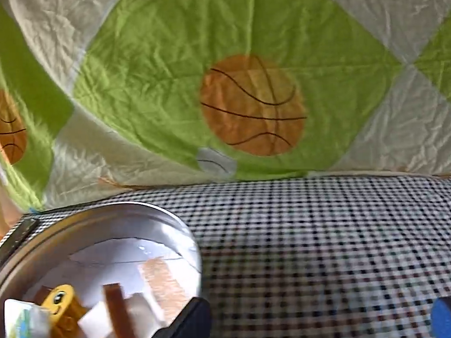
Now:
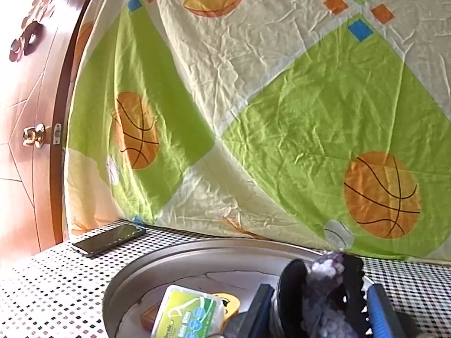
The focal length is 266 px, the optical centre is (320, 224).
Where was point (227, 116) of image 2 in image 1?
[71, 74]
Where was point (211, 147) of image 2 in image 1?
[72, 112]
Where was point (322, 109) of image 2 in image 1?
[161, 27]
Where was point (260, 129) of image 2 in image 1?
[102, 74]
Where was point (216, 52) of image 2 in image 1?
[54, 14]
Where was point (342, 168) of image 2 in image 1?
[196, 86]
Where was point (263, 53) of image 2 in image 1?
out of view
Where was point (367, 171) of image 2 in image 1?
[226, 81]
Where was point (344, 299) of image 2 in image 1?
moved
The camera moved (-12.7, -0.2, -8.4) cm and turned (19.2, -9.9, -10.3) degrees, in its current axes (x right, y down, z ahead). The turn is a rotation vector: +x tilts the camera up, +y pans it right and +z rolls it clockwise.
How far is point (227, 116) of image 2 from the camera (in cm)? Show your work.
Match in image 1: (71, 74)
Lens distortion: too large to triangulate
Depth ≈ 43.7 cm
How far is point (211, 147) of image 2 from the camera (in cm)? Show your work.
Match in image 1: (72, 112)
Lens distortion: too large to triangulate
Depth ≈ 46.6 cm
